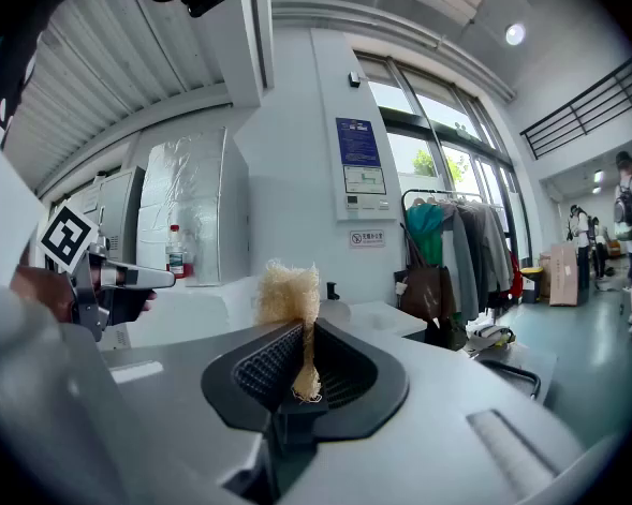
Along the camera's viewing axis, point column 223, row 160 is 550 millimeters out.
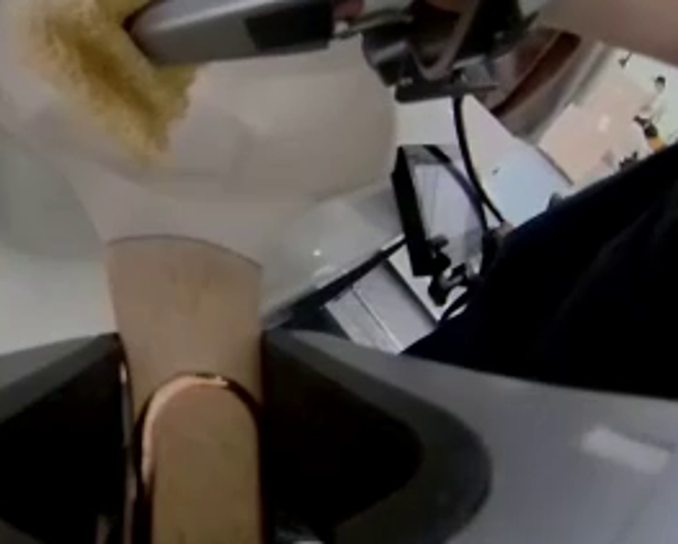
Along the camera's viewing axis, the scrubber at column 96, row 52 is 90 millimeters out.
